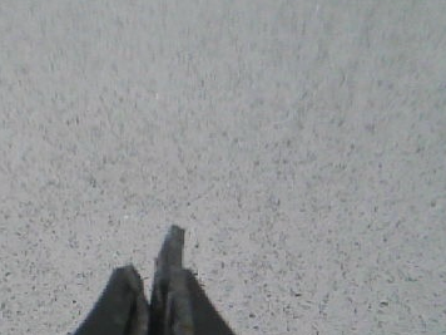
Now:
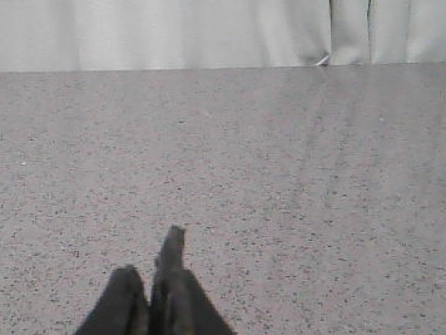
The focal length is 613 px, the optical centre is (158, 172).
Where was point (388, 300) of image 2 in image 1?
[431, 237]
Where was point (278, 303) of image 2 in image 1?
[311, 243]
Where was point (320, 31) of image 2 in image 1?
out of view
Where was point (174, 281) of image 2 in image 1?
on the gripper
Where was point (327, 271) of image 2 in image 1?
[366, 199]
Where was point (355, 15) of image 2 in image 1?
out of view
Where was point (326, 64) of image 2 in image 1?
out of view
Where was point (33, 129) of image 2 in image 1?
out of view
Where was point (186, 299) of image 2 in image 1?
on the gripper
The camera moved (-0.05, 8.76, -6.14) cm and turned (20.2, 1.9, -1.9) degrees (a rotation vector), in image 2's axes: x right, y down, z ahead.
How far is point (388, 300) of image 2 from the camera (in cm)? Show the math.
Match in image 1: (431, 237)
Lens distortion: small
Corrected for the turn = (431, 237) rotated by (-20.2, -1.9, 1.9) degrees = (429, 482)
Disparity in y = 482 - 300 = 182 px
Pixels from centre = 482 - 172 = 310 px
Depth = (focal length * move down - pixels from centre * move ahead) / disparity = (613 * 8.76 - 310 * (-6.14)) / 182 = (5369.88 - (-1903.4)) / 182 = 7273.28 / 182 = 40.0 cm
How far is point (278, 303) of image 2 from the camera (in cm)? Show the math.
Match in image 1: (311, 243)
Lens distortion: small
Corrected for the turn = (311, 243) rotated by (-20.2, -1.9, 1.9) degrees = (299, 486)
Disparity in y = 486 - 303 = 183 px
Pixels from centre = 486 - 172 = 314 px
Depth = (focal length * move down - pixels from centre * move ahead) / disparity = (613 * 8.76 - 314 * (-6.14)) / 183 = (5369.88 - (-1927.96)) / 183 = 7297.84 / 183 = 39.9 cm
